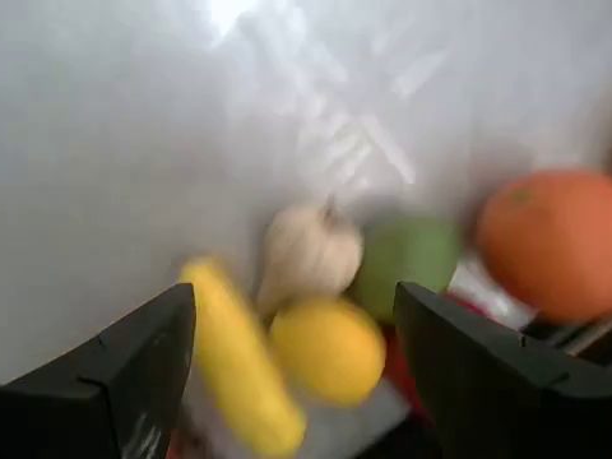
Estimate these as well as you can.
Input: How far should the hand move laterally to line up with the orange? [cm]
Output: 14 cm right.
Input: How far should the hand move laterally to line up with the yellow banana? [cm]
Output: 2 cm left.
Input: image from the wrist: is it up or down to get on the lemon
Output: Down.
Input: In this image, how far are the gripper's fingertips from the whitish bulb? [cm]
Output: Approx. 8 cm.
